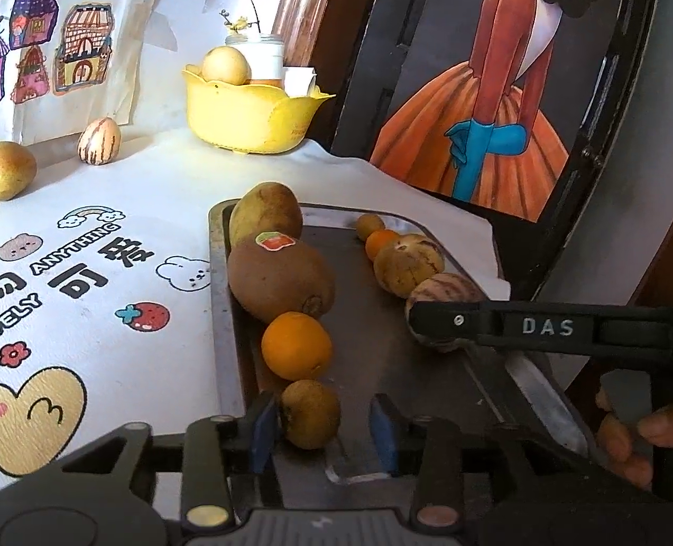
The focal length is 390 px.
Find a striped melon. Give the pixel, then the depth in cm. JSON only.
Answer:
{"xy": [446, 290], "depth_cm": 22.3}

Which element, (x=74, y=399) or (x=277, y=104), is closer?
(x=74, y=399)

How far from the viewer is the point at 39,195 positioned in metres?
0.28

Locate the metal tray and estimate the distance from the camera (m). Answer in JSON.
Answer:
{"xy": [220, 311], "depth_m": 0.201}

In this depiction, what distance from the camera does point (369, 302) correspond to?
0.890ft

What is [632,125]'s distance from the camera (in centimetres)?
109.9

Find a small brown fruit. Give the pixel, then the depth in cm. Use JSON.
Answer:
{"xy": [311, 421], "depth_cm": 14.5}

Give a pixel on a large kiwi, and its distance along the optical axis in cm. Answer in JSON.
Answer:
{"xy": [280, 285], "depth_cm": 19.7}

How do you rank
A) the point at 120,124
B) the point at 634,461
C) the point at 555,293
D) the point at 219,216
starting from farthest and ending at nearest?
the point at 555,293 > the point at 120,124 > the point at 219,216 > the point at 634,461

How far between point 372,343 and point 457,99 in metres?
0.79

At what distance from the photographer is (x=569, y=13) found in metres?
0.73

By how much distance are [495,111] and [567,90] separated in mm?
266

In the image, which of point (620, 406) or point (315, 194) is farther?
point (315, 194)

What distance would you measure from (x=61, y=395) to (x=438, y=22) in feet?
2.98

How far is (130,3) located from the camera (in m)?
0.33

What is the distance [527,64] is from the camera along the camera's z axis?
0.80m

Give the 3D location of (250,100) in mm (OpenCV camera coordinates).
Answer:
(-98, -204, 421)

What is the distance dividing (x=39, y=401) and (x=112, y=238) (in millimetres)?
150

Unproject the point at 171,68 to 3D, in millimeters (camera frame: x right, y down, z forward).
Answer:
(-225, -290, 459)

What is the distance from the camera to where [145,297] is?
211mm

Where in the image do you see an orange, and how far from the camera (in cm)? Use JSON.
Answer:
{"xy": [296, 346], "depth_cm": 17.7}

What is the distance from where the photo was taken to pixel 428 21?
71.1cm
